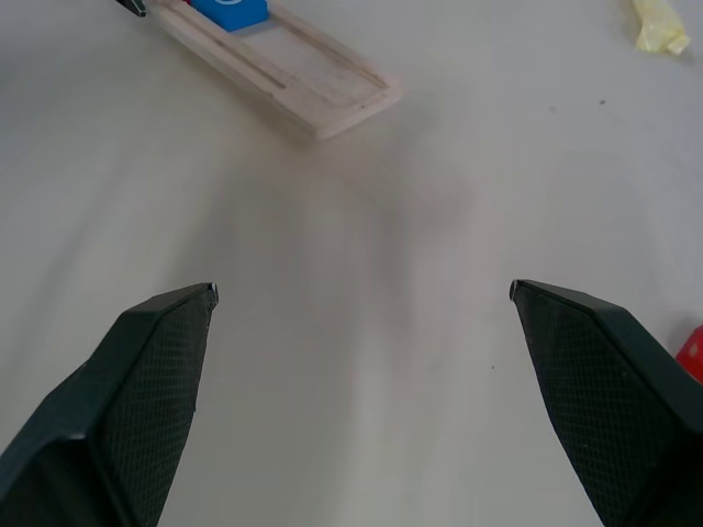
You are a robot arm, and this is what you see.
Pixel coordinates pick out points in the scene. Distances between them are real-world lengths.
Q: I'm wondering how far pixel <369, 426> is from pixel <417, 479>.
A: Around 25 millimetres.
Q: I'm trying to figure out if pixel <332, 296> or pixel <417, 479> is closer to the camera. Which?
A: Pixel <417, 479>.
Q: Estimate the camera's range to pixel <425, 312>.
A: Around 196 millimetres.
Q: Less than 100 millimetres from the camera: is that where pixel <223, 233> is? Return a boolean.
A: False
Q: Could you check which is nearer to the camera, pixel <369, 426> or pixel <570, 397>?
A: Pixel <570, 397>.
